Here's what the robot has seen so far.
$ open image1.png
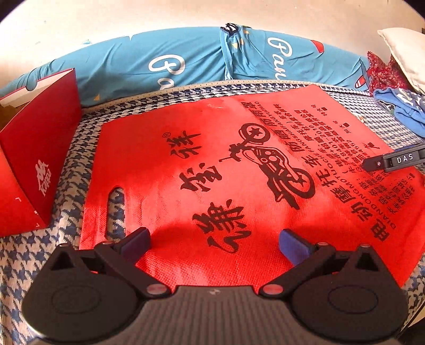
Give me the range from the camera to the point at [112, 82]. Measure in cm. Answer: Approximately 36.3cm
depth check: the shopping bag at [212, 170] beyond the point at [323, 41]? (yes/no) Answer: No
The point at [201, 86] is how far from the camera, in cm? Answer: Approximately 41.5cm
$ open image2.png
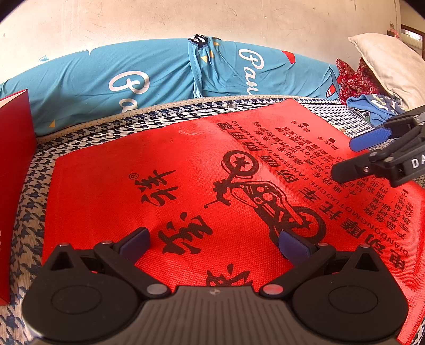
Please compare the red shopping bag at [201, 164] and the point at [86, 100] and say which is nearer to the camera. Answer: The red shopping bag at [201, 164]
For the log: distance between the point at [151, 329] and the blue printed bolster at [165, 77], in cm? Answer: Approximately 42.7cm
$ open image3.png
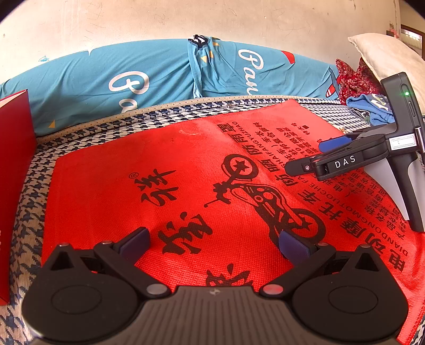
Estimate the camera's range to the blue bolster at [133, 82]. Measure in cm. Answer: Approximately 33.3cm
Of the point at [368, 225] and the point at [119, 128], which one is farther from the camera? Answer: The point at [119, 128]
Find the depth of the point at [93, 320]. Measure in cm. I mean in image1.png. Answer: Approximately 3.8cm
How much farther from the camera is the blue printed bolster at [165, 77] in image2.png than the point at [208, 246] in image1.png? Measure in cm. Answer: 21.9cm
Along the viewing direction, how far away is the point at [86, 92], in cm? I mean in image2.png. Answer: Approximately 29.7cm
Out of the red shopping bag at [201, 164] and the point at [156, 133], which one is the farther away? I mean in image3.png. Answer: The point at [156, 133]
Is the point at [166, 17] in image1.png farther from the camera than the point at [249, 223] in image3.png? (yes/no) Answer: Yes
